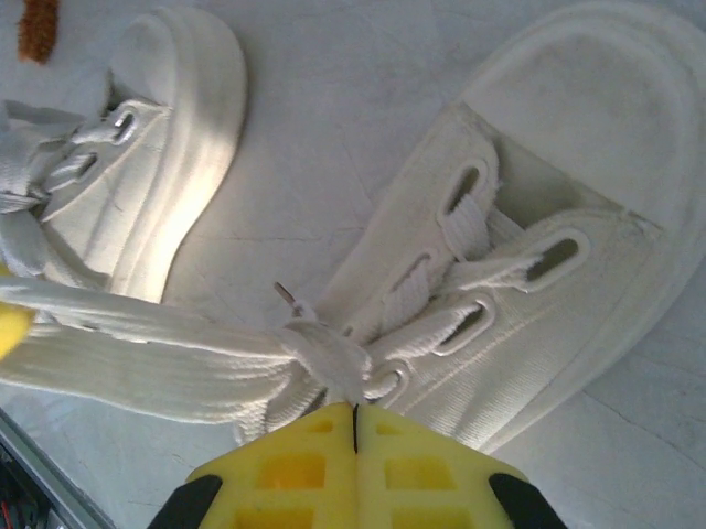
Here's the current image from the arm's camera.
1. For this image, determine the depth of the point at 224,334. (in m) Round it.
The camera is 0.11 metres from the point at 224,334.
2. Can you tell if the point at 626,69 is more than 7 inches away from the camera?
no
